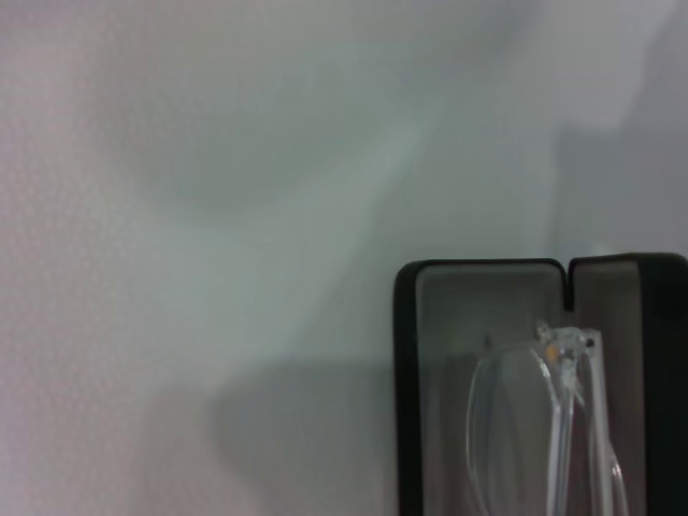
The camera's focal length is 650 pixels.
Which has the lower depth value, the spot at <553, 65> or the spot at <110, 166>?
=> the spot at <110, 166>
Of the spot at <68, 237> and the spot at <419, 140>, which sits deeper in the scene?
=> the spot at <419, 140>
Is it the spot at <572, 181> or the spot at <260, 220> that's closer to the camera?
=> the spot at <260, 220>
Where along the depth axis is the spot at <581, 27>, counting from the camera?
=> roughly 10.8 in
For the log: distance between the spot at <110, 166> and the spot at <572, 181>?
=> roughly 7.1 in
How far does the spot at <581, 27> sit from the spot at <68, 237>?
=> roughly 8.5 in
